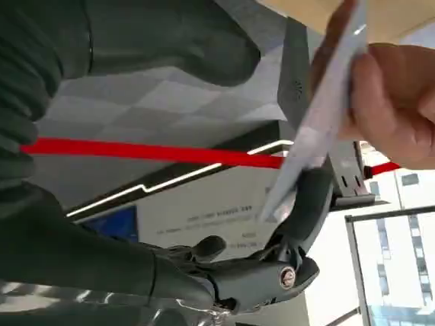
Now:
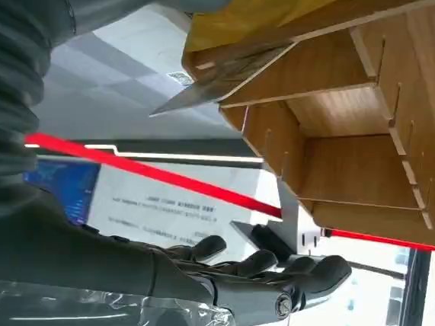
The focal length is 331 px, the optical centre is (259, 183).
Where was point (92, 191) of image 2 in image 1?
[136, 232]
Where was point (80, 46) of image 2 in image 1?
[75, 90]
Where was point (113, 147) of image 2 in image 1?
[141, 186]
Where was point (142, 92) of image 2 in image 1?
[146, 116]
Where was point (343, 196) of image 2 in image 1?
out of view
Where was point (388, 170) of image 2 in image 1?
out of view
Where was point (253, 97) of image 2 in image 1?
out of view
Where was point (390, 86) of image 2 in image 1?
out of view
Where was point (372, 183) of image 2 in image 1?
out of view
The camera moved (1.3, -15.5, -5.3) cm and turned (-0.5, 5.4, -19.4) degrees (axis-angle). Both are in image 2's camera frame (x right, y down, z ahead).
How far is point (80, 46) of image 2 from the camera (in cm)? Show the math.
In image 1: (75, 90)
Lens distortion: small
Without the rotation = (75, 90) rotated by (0.5, -5.4, 19.4) degrees = (77, 17)
Disparity in y = 17 - 46 = -29 px
Pixels from centre = 17 - 183 = -166 px
Depth = (focal length * move down - pixels from centre * move ahead) / disparity = (331 * (-15.5) - (-166) * (-5.3)) / (-29) = (-5130.5 - 879.8) / (-29) = -6010.3 / (-29) = 207.3 cm
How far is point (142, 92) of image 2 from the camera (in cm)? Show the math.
In image 1: (146, 116)
Lens distortion: small
Without the rotation = (146, 116) rotated by (0.5, -5.4, 19.4) degrees = (141, 70)
Disparity in y = 70 - 92 = -22 px
Pixels from centre = 70 - 183 = -113 px
Depth = (focal length * move down - pixels from centre * move ahead) / disparity = (331 * (-15.5) - (-113) * (-5.3)) / (-22) = (-5130.5 - 598.9) / (-22) = -5729.4 / (-22) = 260.4 cm
